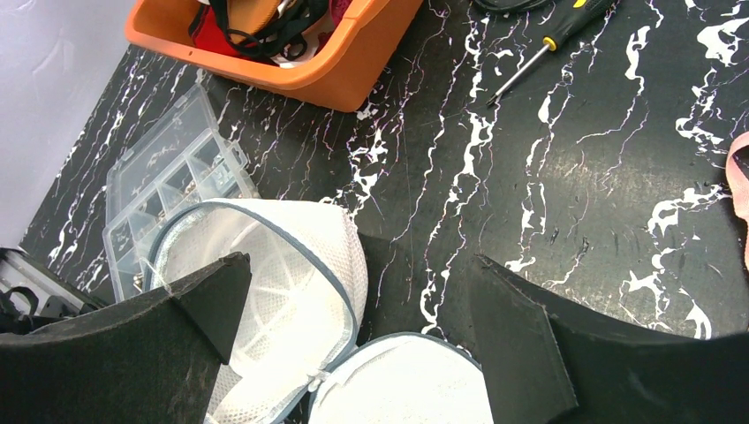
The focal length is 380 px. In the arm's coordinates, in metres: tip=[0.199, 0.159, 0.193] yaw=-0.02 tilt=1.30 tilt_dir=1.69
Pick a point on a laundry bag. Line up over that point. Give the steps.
Laundry bag: at (404, 379)
Where the gripper would land: (464, 317)
Offset right in the picture ≈ -0.046 m
Offset up in the picture ≈ -0.045 m
Picture right, in the arm's axes = (cos(yaw), sin(yaw)) = (cos(-0.02), sin(-0.02)) = (1.000, -0.020)
Picture up, in the arm's axes = (-sin(yaw), cos(yaw)) = (0.020, 1.000)
Move = offset right * picture right + offset up * picture up = -0.046 * (1.000, -0.020) + (-0.045) * (0.020, 1.000) = (-0.047, -0.044) m
Goal = tip + move = (0.199, 0.159) + (-0.047, -0.044) = (0.152, 0.115) m
Length of the move = sqrt((-0.047)^2 + (-0.044)^2) = 0.064 m
Lined up before the move (within 0.02 m)? 0.064 >= 0.02, so no
